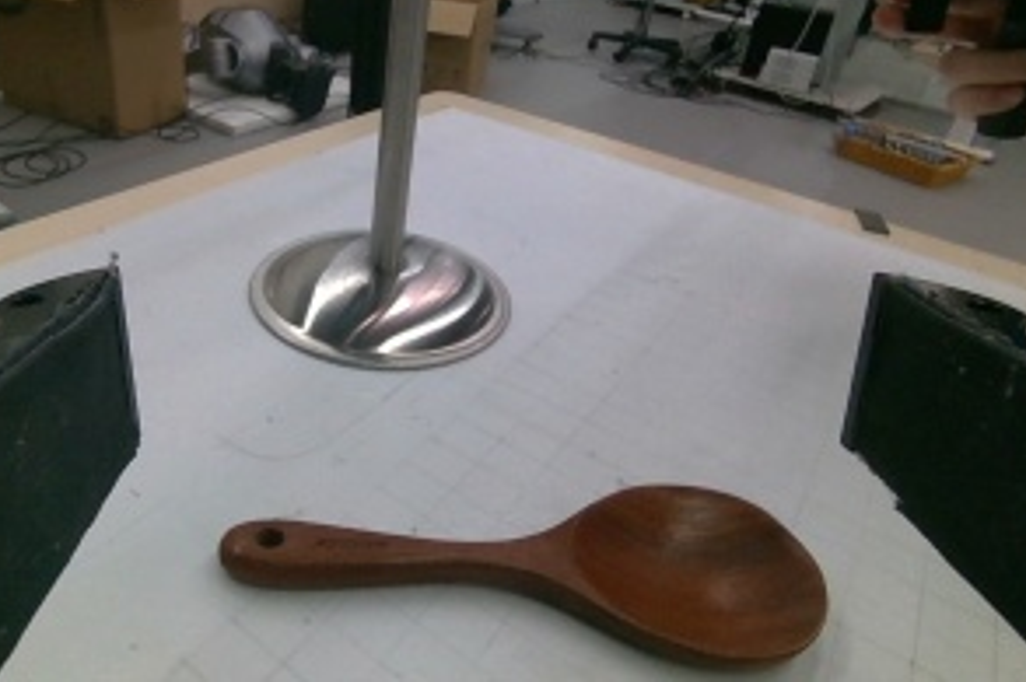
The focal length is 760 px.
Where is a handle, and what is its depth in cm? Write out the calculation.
Position in the image: (281, 554)
Edges: (222, 554), (527, 554)
Size in the image = 527 - 222 = 305 px
Physical size ~ 10.6 cm
Distance from the camera = focal length * physical size / size in the image = 760 * 10.6 / 305 = 26.4 cm
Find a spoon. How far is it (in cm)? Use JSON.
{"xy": [667, 564], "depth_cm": 27.6}
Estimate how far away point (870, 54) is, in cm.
359.1
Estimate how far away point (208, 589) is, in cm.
25.9
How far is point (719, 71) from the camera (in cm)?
341.7
